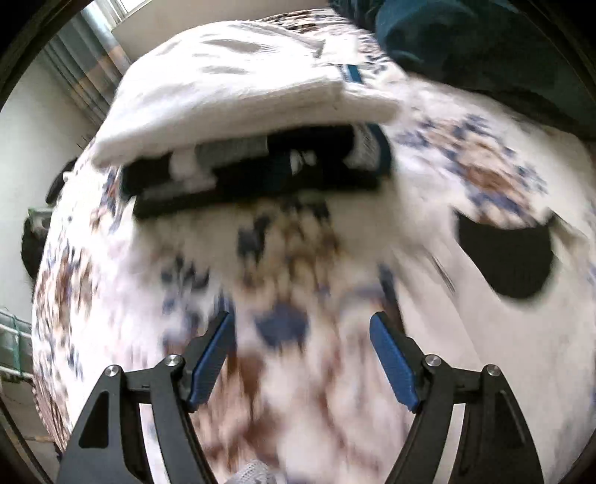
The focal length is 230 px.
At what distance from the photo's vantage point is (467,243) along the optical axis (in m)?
0.180

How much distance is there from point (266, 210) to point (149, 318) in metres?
0.166

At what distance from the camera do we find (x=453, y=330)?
0.500ft

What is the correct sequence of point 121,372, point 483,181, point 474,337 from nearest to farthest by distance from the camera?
point 121,372 → point 474,337 → point 483,181

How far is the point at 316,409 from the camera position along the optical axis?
146 mm

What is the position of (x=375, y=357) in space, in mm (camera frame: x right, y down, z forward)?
(59, 83, 156)

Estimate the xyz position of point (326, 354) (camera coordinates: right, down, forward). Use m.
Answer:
(0.021, 0.080, 0.164)

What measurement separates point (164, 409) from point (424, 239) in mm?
218

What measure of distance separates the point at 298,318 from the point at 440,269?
132 millimetres

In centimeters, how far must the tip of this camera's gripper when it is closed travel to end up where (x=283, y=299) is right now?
5.7

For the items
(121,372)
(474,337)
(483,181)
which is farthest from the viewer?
(483,181)

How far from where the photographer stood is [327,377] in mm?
156

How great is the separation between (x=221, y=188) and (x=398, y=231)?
18.1 centimetres

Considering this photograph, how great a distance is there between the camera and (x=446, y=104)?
0.860 ft

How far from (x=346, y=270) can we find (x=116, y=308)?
264mm

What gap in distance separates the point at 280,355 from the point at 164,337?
11.7 cm

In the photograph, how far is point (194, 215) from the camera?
0.775 ft

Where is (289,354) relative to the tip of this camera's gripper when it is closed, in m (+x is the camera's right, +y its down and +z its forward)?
(-0.007, 0.047, 0.037)

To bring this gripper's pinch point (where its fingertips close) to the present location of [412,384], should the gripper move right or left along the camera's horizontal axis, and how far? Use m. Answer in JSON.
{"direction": "right", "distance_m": 0.040}

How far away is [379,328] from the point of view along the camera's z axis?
100 millimetres

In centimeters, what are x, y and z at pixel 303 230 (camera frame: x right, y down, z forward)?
(0.4, -1.9, 20.9)

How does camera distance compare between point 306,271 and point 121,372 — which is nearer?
point 121,372

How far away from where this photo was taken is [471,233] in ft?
0.599

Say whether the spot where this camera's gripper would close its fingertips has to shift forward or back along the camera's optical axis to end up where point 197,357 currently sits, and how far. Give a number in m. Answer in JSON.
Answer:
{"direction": "back", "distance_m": 0.054}

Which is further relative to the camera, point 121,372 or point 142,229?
point 142,229

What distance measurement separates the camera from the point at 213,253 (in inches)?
8.38

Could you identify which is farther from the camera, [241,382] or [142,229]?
[142,229]
